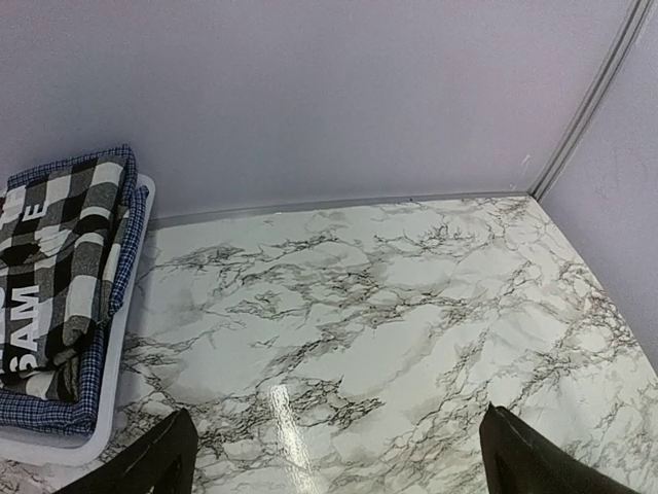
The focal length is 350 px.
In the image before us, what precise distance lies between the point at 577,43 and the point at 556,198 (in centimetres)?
38.6

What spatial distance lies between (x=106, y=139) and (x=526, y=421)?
0.667 metres

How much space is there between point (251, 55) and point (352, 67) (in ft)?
0.442

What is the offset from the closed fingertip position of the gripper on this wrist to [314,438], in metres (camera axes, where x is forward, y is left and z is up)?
(0.238, 0.024, -0.142)

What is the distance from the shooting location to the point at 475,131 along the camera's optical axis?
570 millimetres

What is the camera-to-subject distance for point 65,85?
29.6cm

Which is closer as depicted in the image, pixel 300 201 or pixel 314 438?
pixel 314 438

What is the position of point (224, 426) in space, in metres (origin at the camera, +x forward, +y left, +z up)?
(0.321, 0.116, -0.181)

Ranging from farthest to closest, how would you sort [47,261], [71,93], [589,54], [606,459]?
[589,54] → [606,459] → [71,93] → [47,261]

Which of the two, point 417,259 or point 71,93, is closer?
point 71,93

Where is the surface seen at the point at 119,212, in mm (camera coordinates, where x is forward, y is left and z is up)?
(319, 229, 44)

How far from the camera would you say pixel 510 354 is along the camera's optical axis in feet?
1.447

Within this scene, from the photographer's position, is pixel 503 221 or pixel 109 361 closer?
pixel 109 361

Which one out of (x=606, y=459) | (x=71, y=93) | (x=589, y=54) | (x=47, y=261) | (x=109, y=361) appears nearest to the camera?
(x=109, y=361)

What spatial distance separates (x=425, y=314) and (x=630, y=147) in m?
0.580

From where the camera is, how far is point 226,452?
0.998ft

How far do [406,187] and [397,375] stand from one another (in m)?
0.362

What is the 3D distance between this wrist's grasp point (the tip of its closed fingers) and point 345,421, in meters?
0.289

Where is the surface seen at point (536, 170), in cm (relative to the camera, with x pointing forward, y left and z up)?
(71.7, -47.8, 19.9)

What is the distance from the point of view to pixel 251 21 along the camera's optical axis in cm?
33.1

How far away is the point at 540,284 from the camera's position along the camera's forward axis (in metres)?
0.546

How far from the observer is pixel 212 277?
442 millimetres

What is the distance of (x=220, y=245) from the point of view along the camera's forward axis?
47.8 centimetres

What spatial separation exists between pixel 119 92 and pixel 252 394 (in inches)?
15.39

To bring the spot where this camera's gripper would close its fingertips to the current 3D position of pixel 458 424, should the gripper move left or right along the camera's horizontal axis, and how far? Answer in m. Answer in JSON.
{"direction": "right", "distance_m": 0.146}

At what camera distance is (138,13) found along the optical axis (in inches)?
10.86

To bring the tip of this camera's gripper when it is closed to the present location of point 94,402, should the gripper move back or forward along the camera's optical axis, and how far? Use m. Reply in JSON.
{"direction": "forward", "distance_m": 0.125}
